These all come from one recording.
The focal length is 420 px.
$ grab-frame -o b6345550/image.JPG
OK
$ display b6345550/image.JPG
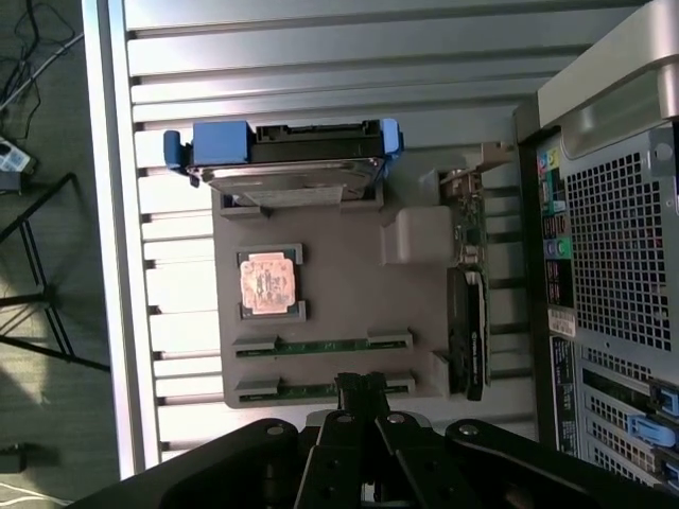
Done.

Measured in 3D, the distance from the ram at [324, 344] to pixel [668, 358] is 228 millimetres.
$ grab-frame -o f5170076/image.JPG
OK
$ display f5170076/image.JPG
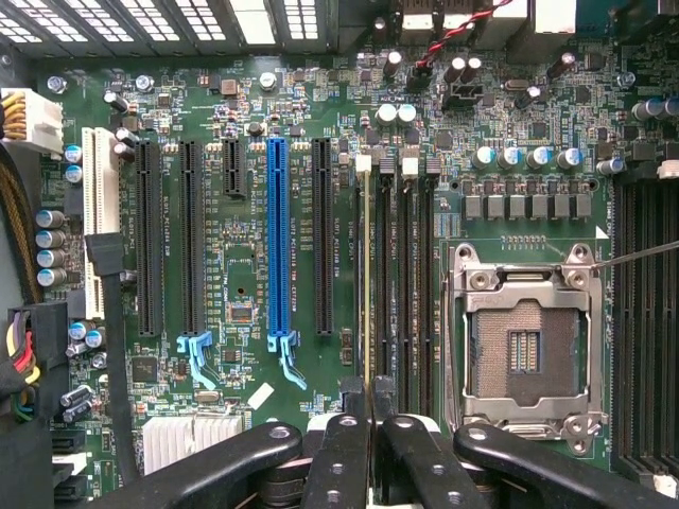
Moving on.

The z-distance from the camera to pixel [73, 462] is 196 millimetres.
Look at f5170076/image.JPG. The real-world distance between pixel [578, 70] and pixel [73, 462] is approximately 306 millimetres.
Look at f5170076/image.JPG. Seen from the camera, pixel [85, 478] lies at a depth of 201 millimetres.
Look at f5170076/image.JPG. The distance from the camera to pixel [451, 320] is 199 millimetres.
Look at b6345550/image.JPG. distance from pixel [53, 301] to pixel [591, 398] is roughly 1338 millimetres
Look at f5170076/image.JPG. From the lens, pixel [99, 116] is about 198 millimetres away.
